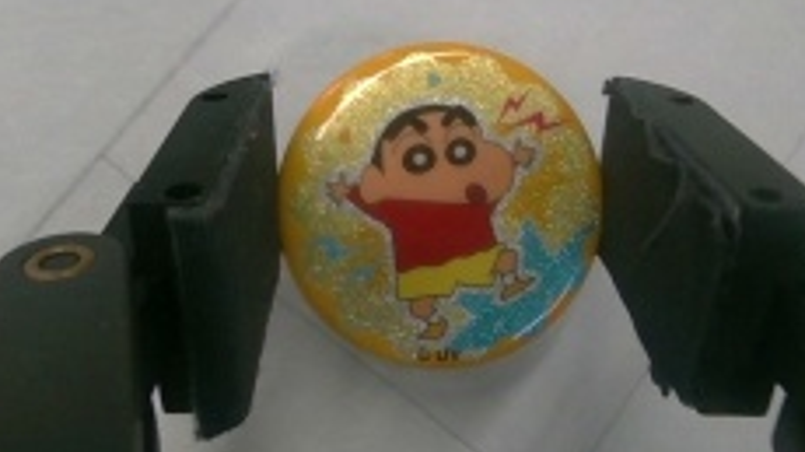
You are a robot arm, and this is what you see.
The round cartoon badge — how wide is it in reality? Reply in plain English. It's about 40 mm across.
